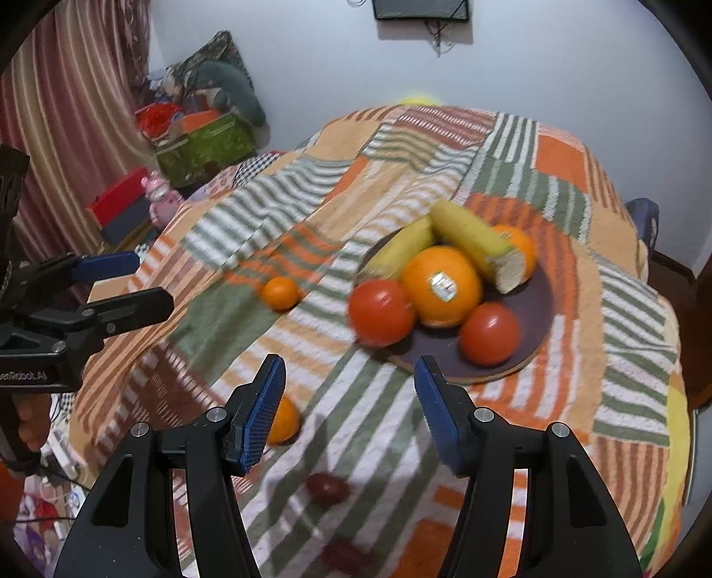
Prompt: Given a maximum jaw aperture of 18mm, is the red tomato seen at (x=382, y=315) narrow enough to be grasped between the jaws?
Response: No.

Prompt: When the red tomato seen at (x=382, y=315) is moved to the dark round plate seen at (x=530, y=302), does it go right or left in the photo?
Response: Right.

